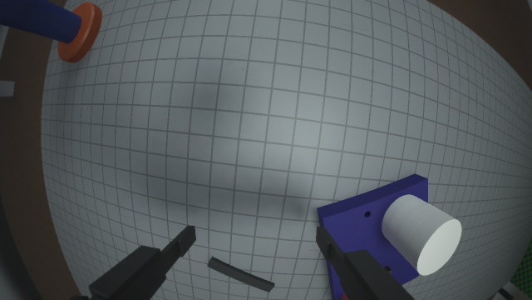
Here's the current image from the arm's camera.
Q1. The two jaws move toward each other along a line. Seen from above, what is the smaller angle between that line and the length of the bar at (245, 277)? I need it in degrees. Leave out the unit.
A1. 29

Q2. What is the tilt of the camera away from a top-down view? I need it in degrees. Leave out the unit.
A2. 7

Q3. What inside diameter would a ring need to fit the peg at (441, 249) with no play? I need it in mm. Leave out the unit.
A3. 52

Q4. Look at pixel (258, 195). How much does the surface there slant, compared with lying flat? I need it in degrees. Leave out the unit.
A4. 0

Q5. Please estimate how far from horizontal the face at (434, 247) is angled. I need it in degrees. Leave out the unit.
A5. 0

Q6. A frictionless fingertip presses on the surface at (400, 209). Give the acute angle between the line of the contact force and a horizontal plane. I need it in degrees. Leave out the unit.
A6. 0

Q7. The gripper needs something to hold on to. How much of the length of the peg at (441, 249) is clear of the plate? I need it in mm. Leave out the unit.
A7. 63

